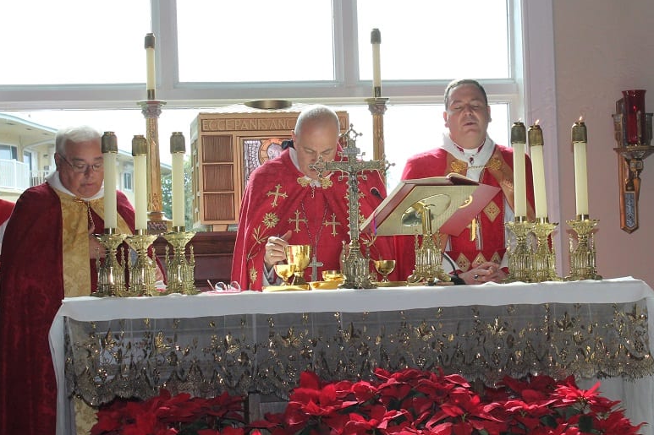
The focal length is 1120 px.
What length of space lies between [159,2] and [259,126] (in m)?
1.16

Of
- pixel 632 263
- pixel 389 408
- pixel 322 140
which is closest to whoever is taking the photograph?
pixel 389 408

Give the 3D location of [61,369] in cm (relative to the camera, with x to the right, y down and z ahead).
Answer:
(-90, 52, 382)

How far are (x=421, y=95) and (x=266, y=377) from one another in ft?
12.1

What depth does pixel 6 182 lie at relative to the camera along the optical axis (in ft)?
22.4

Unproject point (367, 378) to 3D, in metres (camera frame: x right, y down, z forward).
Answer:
(0.15, 0.60, 4.15)

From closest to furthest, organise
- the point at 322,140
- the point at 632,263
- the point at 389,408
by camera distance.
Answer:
1. the point at 389,408
2. the point at 322,140
3. the point at 632,263

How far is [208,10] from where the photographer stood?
7109 millimetres

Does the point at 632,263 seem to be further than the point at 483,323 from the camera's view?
Yes

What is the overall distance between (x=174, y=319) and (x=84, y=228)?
4.86 ft

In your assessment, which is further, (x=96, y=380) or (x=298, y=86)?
(x=298, y=86)

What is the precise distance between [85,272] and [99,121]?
218cm

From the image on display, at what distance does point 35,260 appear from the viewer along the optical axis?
5060 millimetres

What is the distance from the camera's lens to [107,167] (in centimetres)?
397

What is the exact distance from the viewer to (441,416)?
3497 millimetres

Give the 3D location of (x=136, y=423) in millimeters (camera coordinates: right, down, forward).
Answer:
(-615, 669, 3643)

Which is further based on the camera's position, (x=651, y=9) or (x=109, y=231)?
(x=651, y=9)

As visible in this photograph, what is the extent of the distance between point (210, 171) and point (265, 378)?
2895 millimetres

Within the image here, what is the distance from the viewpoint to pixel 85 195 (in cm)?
516

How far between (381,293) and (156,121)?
7.39ft

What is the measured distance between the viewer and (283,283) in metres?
4.63

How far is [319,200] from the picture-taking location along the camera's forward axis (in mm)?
5244

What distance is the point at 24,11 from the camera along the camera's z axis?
7017 millimetres
